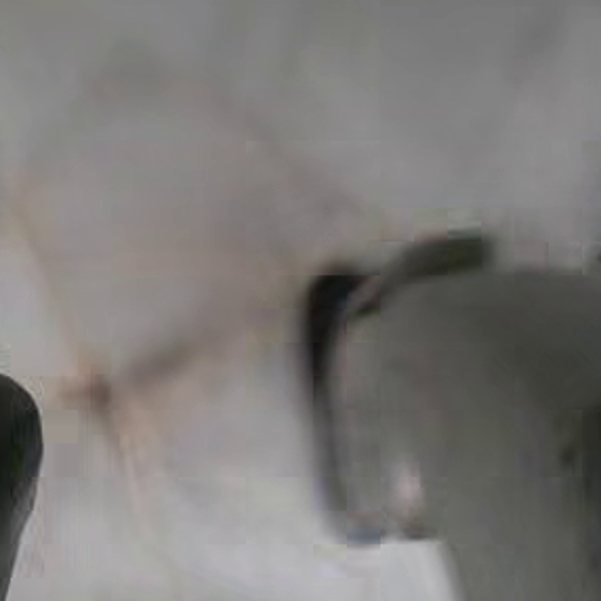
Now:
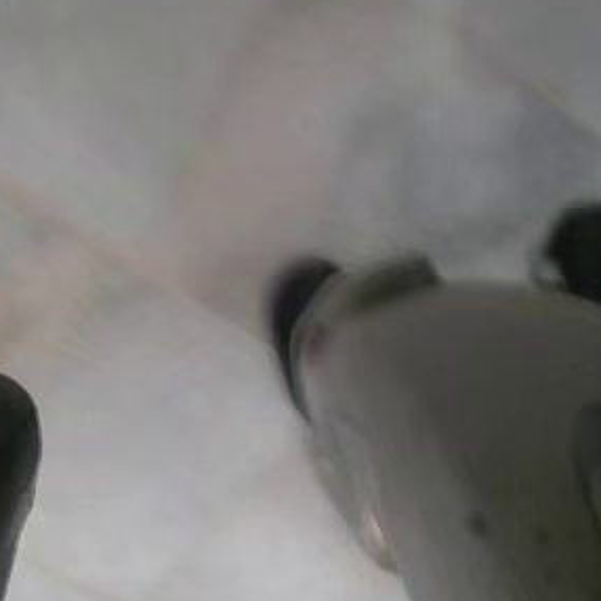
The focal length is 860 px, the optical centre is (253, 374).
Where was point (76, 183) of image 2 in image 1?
[364, 163]
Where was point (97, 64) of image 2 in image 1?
[395, 46]
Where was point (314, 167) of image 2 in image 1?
[595, 160]
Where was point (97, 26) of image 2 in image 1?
[400, 8]
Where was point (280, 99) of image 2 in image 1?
[571, 92]
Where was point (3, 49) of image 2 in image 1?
[306, 26]
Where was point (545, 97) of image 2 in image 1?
out of view
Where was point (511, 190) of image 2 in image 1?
out of view
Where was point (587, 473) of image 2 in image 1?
on the gripper
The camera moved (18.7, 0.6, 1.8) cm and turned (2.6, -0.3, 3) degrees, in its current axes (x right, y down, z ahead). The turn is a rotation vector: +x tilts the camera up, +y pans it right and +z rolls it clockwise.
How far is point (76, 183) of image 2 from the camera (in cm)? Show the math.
Match in image 1: (364, 163)
Lens distortion: small
Corrected for the turn = (364, 163) rotated by (-2.6, 0.3, -3) degrees = (357, 198)
Disparity in x = 357 - 76 = 281 px
Pixels from centre = 357 - 253 = 104 px
Depth = (focal length * move right - pixels from centre * move ahead) / disparity = (860 * 18.7 - 104 * 1.8) / 281 = (16082 - 187.2) / 281 = 15894.8 / 281 = 56.6 cm
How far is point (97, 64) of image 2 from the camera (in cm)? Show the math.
Match in image 1: (395, 46)
Lens distortion: small
Corrected for the turn = (395, 46) rotated by (-2.6, 0.3, -3) degrees = (381, 83)
Disparity in x = 381 - 97 = 284 px
Pixels from centre = 381 - 253 = 128 px
Depth = (focal length * move right - pixels from centre * move ahead) / disparity = (860 * 18.7 - 128 * 1.8) / 284 = (16082 - 230.4) / 284 = 15851.6 / 284 = 55.8 cm
